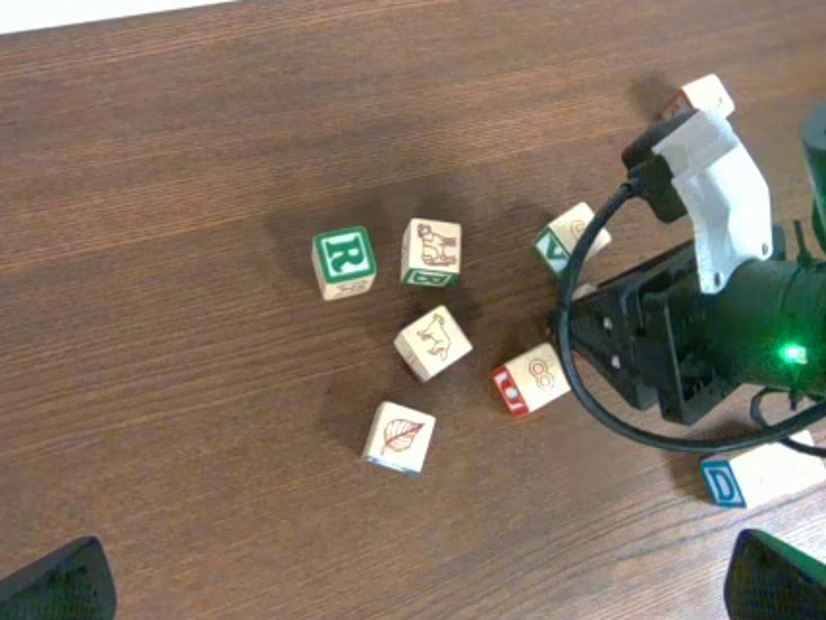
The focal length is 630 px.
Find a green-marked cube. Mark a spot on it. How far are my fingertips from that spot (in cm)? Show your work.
Where the fingertips would meet: at (418, 569), depth ≈ 9.5 cm
Green-marked cube: at (342, 257), depth ≈ 34.8 cm
Forward = object depth − fingertip depth = 34.8 − 9.5 = 25.3 cm
Right of the fingertips ≈ -4.4 cm
Down from the fingertips ≈ -8.3 cm
Straight-line distance = √(forward² + right² + down²) = √(25.3² + (-4.4)² + (-8.3)²) = 27.0 cm
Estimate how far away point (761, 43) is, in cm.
48.8
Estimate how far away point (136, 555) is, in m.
0.324
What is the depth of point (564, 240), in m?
0.379
